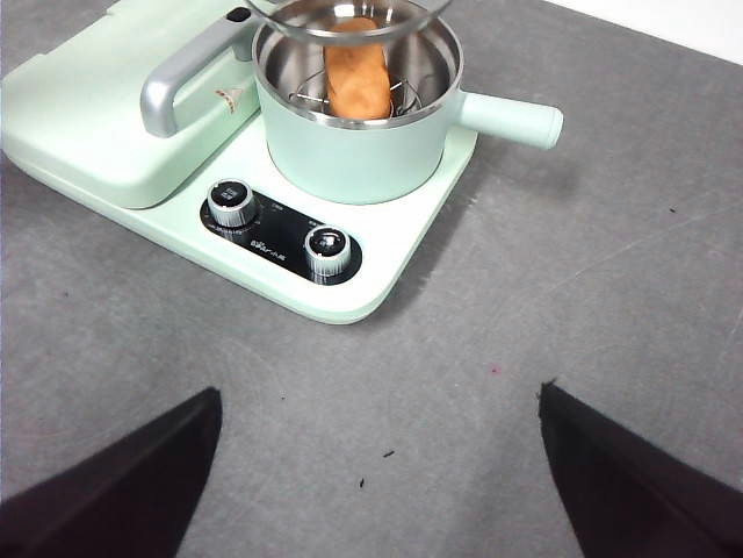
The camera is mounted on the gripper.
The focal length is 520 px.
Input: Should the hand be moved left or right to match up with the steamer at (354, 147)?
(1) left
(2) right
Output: (1) left
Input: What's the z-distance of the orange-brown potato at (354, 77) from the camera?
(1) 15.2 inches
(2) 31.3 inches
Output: (1) 15.2 inches
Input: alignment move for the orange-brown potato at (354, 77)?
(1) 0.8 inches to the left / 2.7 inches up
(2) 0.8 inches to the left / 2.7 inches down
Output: (1) 0.8 inches to the left / 2.7 inches up
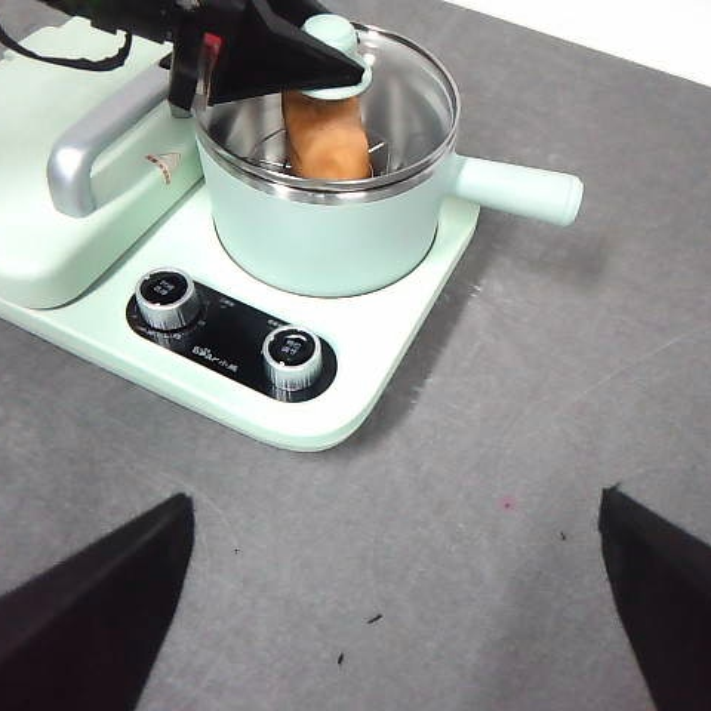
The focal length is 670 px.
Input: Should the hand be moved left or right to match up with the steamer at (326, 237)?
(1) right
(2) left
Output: (2) left
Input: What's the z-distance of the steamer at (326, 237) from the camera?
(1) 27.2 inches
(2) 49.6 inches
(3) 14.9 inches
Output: (3) 14.9 inches
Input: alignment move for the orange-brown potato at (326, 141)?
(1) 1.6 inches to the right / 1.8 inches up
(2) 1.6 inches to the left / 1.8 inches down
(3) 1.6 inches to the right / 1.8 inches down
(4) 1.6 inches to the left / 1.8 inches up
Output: (4) 1.6 inches to the left / 1.8 inches up
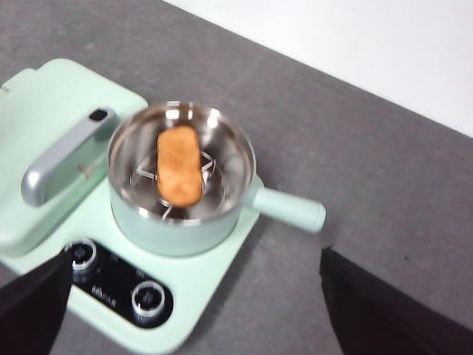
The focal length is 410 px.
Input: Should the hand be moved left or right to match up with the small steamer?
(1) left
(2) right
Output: (2) right
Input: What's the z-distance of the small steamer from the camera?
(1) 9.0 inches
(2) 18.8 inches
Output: (2) 18.8 inches
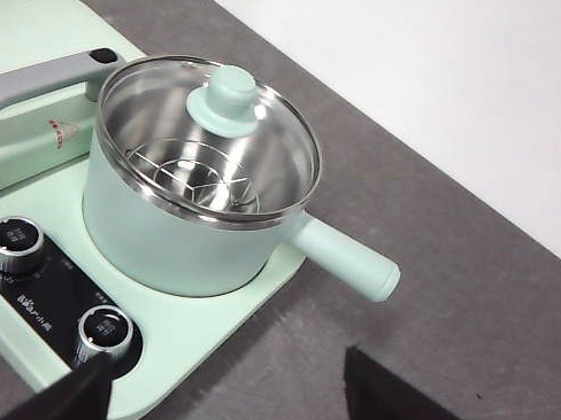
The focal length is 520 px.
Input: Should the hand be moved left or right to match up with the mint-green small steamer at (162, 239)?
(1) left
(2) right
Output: (1) left
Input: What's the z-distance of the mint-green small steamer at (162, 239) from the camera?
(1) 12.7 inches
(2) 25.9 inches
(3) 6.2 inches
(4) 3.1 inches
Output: (1) 12.7 inches
